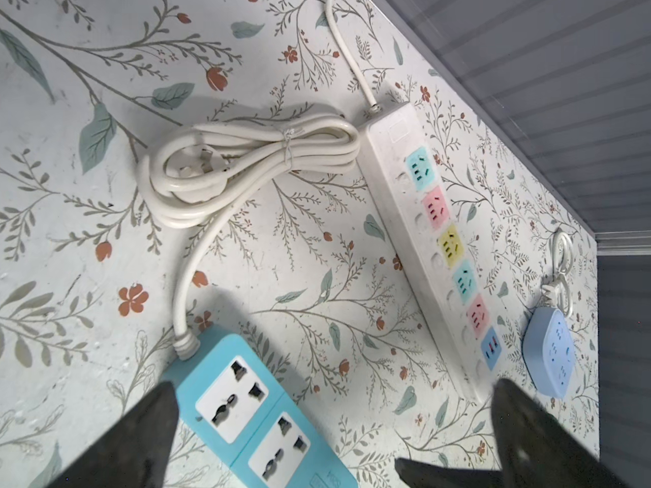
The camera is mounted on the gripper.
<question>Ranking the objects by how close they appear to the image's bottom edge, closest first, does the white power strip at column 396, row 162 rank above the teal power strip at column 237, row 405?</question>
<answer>No.</answer>
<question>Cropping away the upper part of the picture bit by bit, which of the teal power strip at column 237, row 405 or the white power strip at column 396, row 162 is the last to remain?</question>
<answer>The teal power strip.</answer>
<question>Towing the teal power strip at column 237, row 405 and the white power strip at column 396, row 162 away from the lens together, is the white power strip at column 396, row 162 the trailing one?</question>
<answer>No.</answer>
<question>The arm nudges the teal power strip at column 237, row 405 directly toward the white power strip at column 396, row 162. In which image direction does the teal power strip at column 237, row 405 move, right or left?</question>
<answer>Right.</answer>
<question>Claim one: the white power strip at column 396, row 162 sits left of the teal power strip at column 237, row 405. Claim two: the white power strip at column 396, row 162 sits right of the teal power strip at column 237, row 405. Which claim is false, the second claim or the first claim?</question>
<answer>The first claim.</answer>
